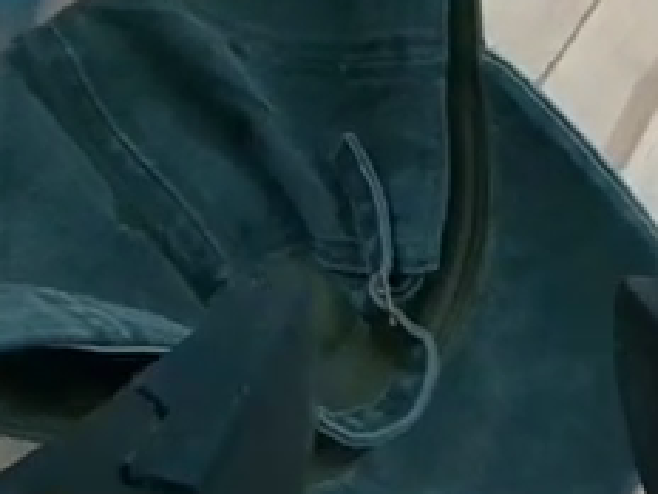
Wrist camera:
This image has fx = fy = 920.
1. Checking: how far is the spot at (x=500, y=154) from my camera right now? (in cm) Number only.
27.1
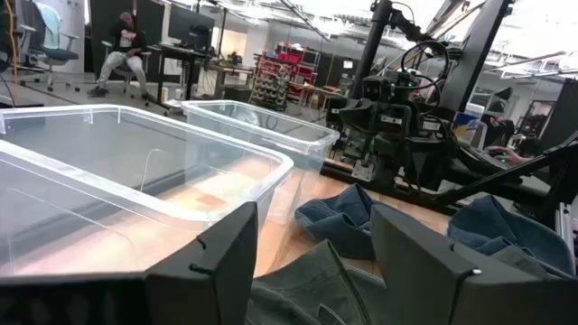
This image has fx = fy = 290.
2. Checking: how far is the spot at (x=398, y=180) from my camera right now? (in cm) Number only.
64.9
